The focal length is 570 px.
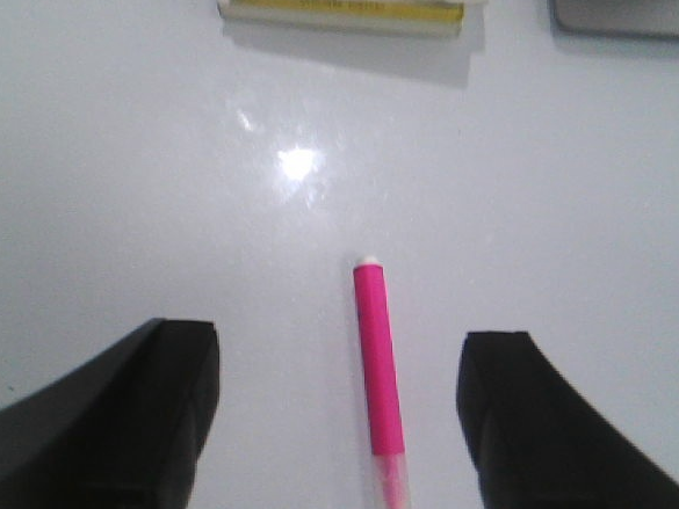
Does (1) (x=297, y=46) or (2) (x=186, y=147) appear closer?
(2) (x=186, y=147)

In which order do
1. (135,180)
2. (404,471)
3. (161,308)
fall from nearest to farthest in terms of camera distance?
1. (404,471)
2. (161,308)
3. (135,180)

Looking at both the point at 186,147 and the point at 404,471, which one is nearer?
the point at 404,471

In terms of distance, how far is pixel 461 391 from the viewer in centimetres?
10.8

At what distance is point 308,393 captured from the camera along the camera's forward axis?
287 mm

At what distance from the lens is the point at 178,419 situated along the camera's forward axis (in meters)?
0.086

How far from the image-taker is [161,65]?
0.347 m

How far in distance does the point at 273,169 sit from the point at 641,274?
0.212 m

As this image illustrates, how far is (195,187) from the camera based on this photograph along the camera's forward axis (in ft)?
1.054

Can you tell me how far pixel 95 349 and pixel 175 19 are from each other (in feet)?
0.687

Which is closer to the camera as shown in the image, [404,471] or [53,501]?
[53,501]

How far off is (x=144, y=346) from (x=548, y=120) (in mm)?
306

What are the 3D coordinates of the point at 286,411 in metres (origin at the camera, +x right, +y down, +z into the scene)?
(-0.026, 0.077, 0.284)

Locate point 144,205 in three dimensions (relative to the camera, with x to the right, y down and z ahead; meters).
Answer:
(-0.108, -0.027, 0.316)

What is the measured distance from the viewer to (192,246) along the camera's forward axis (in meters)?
0.310

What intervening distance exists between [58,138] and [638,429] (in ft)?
1.141

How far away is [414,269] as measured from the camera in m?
0.309

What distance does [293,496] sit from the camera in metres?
0.272

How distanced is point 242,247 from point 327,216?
0.165ft

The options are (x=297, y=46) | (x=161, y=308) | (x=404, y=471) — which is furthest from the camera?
(x=297, y=46)

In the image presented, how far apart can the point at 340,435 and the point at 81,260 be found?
0.163 meters

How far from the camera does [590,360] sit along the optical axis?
0.297m

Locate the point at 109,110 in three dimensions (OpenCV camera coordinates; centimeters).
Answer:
(-13.5, -8.5, 33.5)
